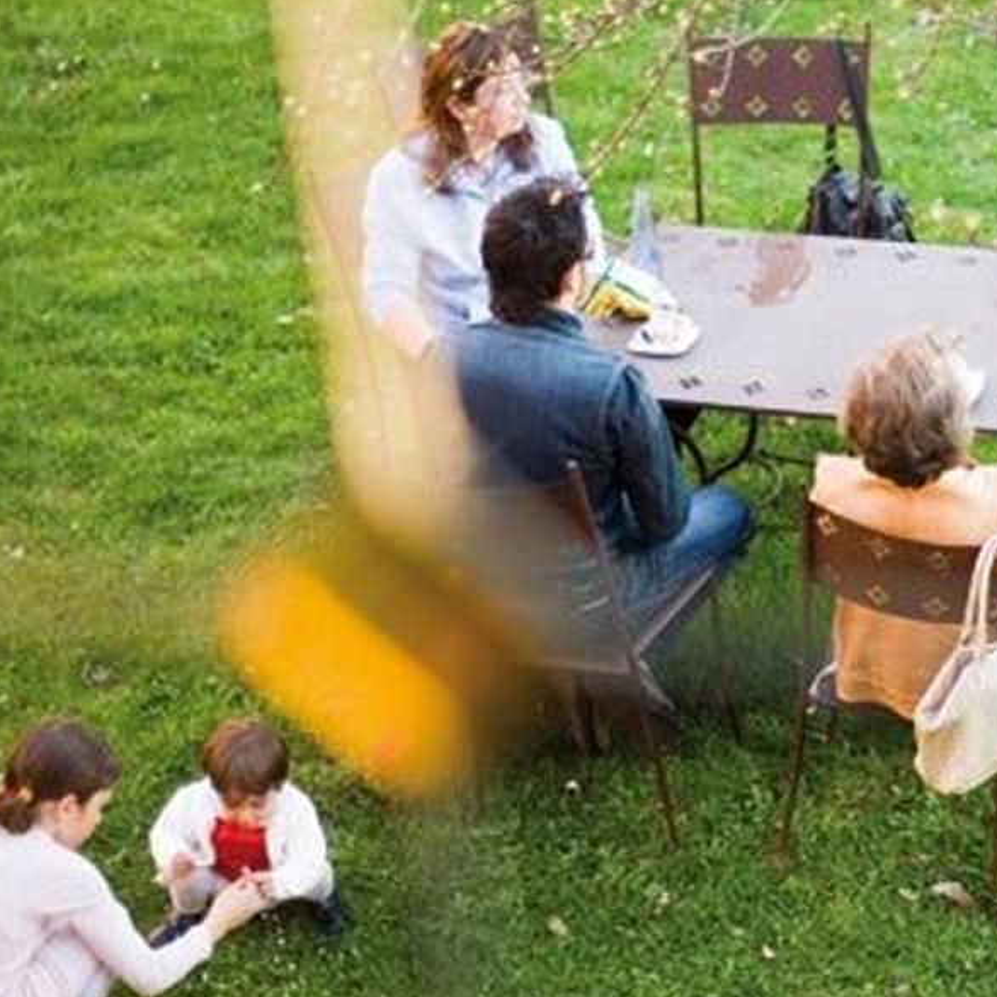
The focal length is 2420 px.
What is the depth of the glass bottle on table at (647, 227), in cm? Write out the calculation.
Endpoints: (640, 187), (653, 276)
True size ≈ 23.7 cm
Size in the image = √((653 − 640)² + (276 − 187)²) = 90 px
Distance from the camera = focal length × true size ÷ size in the image = 2420 × 23.7 ÷ 90 = 637.3 cm
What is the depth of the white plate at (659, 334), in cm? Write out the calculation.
Endpoints: (630, 336), (699, 336)
True size ≈ 17.5 cm
Size in the image = 699 − 630 = 69 px
Distance from the camera = focal length × true size ÷ size in the image = 2420 × 17.5 ÷ 69 = 613.8 cm
